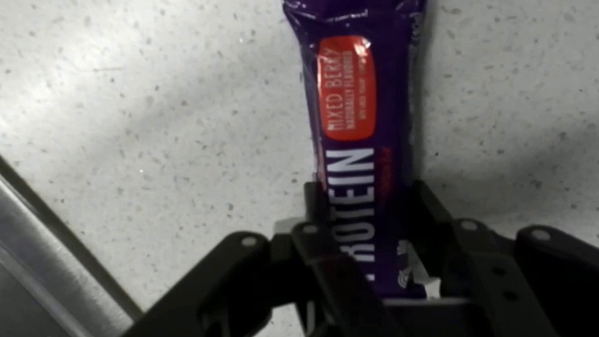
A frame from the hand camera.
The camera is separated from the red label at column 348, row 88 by 14cm.
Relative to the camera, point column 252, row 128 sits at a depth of 17cm.
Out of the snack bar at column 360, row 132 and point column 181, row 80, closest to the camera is the snack bar at column 360, row 132.
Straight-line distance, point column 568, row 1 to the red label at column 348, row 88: 8cm.
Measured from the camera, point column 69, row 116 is 17cm away.
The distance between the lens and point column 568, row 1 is 14cm.
